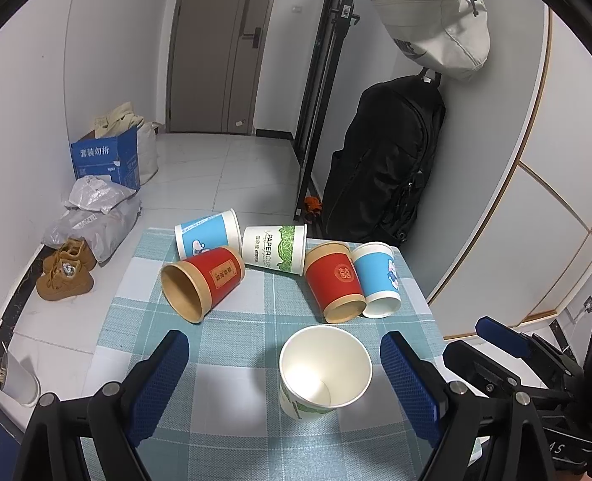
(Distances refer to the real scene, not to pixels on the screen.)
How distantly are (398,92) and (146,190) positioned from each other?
1.25 meters

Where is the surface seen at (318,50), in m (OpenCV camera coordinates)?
(0.189, -1.453, 1.570)

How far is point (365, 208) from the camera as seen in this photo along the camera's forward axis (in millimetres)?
522

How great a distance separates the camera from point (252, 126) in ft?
7.14

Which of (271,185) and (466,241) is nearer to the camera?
(466,241)

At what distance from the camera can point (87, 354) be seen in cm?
49.6

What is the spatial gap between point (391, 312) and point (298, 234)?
0.15 meters

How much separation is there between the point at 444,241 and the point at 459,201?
8.7cm

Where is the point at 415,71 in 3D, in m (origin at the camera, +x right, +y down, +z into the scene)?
(0.310, -0.442, 0.512)

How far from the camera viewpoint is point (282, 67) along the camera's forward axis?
73.08 inches

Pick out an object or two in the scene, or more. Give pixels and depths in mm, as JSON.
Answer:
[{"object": "white cup", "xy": [324, 375], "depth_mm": 213}]

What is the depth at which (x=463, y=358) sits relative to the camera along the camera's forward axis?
10.7cm

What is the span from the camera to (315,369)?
21.2 centimetres

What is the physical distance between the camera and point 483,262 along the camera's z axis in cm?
44.0

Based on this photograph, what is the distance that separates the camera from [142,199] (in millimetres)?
1125

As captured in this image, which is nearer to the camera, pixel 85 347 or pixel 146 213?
pixel 85 347

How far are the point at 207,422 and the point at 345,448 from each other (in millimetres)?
127

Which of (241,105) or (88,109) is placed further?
(241,105)
